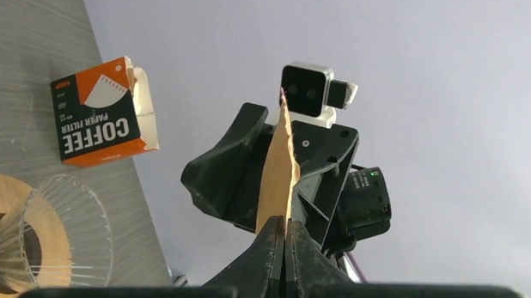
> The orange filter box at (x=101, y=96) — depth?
~0.555 meters
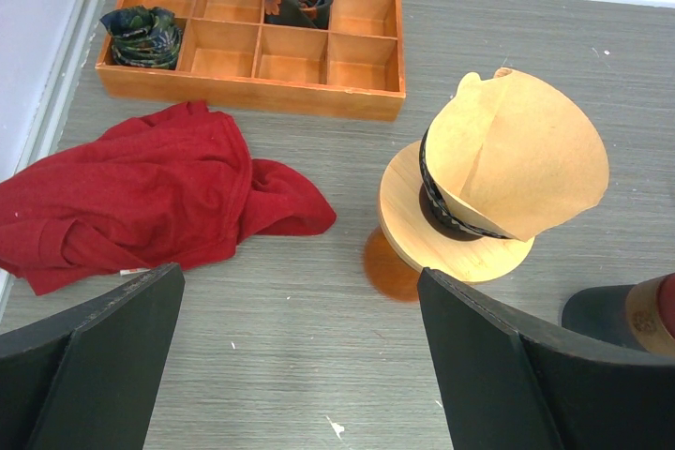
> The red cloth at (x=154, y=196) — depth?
~0.384 meters
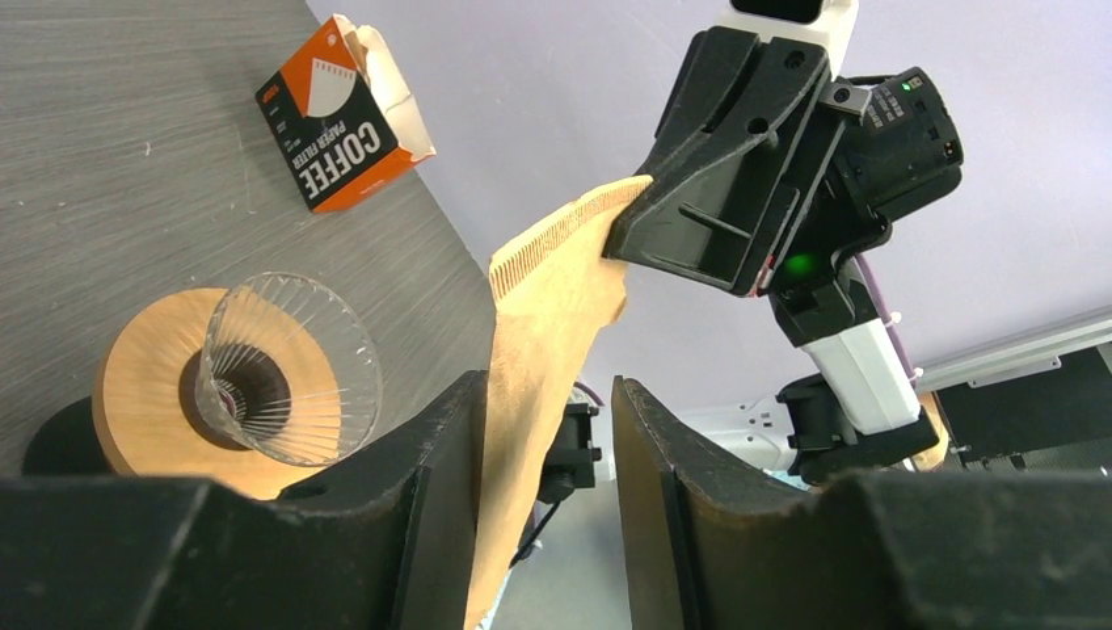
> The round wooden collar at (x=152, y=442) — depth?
~0.246 meters
